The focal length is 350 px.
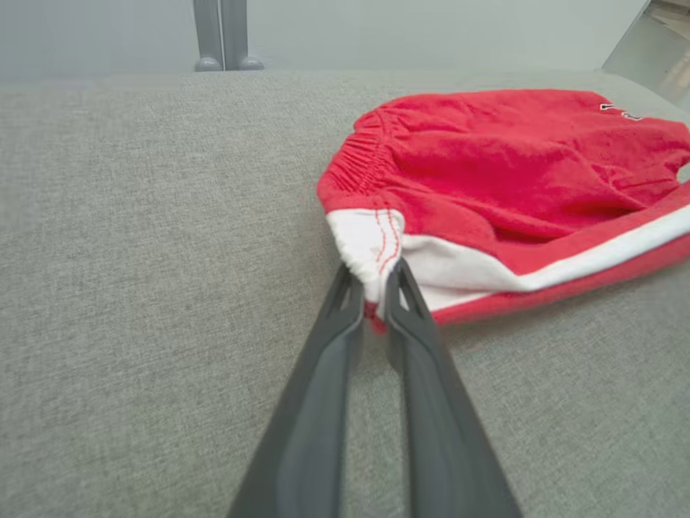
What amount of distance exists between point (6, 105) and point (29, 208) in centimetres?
10.7

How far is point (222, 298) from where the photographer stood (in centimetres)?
15.7

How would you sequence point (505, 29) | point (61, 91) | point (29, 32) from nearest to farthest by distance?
point (61, 91), point (29, 32), point (505, 29)

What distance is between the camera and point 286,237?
18.2 cm

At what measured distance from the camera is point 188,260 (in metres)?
0.165

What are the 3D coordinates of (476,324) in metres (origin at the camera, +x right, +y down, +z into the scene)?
(0.065, 0.032, 0.171)

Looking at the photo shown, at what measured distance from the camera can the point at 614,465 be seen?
0.147m

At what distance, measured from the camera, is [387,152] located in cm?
17.7

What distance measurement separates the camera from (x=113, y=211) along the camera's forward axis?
175 mm

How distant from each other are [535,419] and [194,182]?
0.676ft

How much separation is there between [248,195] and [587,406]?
0.201 meters

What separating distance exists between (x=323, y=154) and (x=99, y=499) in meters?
0.196

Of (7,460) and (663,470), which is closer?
(7,460)

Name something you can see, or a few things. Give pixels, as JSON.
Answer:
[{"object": "white band", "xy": [371, 249]}]

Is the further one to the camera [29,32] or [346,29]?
[346,29]

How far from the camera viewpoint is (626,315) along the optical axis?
193 mm

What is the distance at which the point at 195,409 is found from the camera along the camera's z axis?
13.1 centimetres

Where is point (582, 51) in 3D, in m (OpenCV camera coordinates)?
(0.609, -0.533, 0.836)
